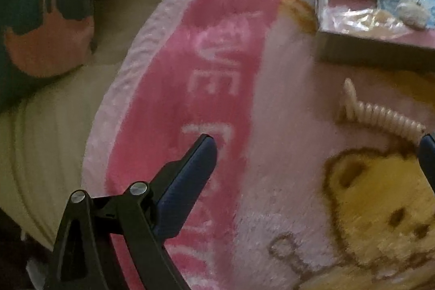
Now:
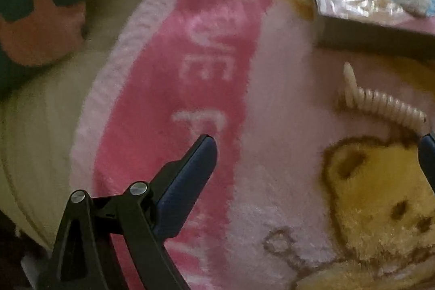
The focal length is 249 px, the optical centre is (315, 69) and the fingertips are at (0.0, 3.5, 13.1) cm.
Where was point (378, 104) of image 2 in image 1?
[378, 117]
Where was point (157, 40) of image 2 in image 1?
[164, 55]
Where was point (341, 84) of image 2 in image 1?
[342, 98]
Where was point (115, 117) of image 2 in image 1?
[125, 129]
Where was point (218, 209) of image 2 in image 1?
[225, 216]
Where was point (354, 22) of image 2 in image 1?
[355, 38]
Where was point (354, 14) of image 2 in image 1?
[354, 29]
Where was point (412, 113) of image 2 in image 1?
[410, 125]
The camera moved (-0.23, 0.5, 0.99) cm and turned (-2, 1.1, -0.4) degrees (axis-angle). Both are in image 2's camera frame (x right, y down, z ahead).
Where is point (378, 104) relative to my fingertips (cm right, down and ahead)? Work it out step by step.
Match in image 1: (378, 117)
Lens distortion: small
Corrected for the turn = (378, 117) rotated by (2, -1.1, 0.4) degrees = (372, 108)
Disparity in x = 372 - 378 = -6 px, too small to triangulate
Depth by eye ≈ 18.4 cm
Right of the camera = (x - centre x) · depth / focal length = (378 - 315) · 18.4 / 249 = 4.7 cm
Down from the camera = (y - centre y) · depth / focal length = (104 - 69) · 18.4 / 249 = 2.6 cm
From the fingertips = (right, down, depth) - fingertips = (4.7, 2.6, 18.4) - (0.0, 3.5, 13.1) = (4.7, -0.9, 5.3) cm
Between the fingers? no
